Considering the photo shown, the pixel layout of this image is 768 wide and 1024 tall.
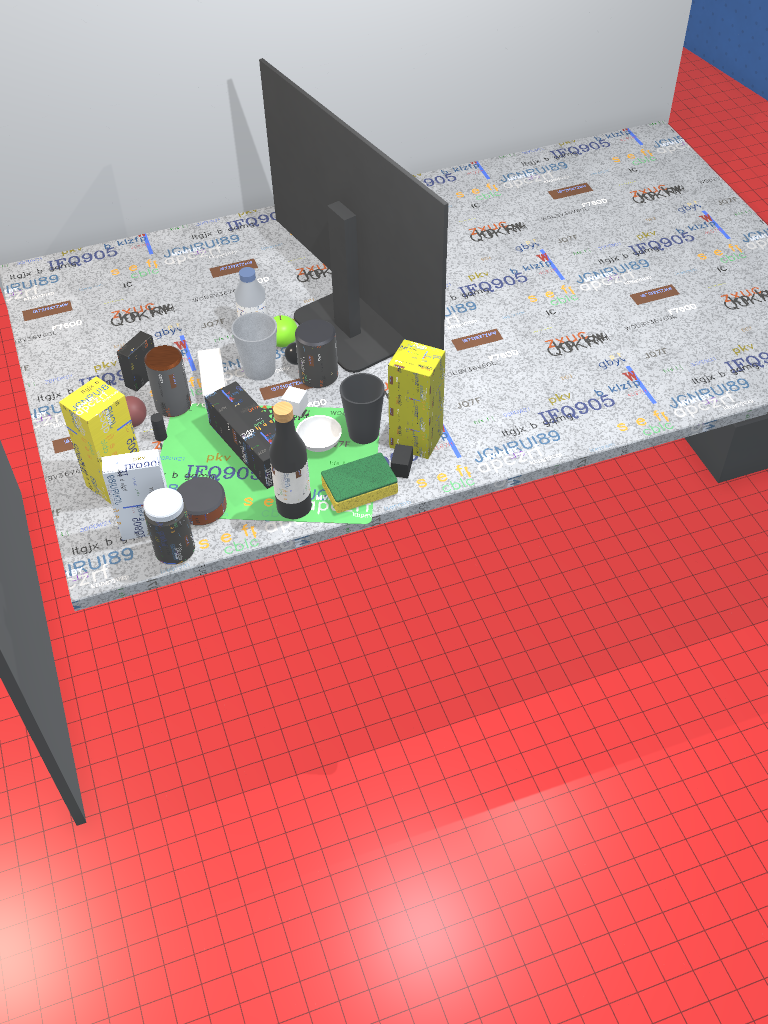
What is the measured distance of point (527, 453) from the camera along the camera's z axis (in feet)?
6.502

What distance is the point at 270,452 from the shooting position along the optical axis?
179.6 centimetres

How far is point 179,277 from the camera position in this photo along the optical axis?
91.30 inches

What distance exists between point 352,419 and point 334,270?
32.4 centimetres

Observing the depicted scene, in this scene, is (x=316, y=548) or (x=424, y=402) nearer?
(x=424, y=402)

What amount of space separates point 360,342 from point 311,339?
167 mm

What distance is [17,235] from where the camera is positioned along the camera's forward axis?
2.319 m

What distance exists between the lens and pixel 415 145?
2491 mm

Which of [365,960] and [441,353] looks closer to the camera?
[441,353]

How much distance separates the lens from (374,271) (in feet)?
6.620

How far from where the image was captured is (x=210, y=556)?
1.843 meters

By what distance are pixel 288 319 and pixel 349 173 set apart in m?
0.327

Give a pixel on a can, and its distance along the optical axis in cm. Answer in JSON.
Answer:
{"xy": [168, 380], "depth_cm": 198.1}

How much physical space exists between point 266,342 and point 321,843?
3.268 feet

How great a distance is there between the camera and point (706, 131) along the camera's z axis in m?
3.906

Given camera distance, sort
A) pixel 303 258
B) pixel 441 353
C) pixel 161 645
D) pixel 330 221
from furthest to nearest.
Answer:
1. pixel 161 645
2. pixel 303 258
3. pixel 330 221
4. pixel 441 353

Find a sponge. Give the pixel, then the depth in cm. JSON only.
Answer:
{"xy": [359, 482], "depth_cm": 189.6}

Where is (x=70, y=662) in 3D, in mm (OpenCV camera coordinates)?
(-707, 339, 2533)

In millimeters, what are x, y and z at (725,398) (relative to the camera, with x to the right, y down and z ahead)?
(627, -208, 2064)
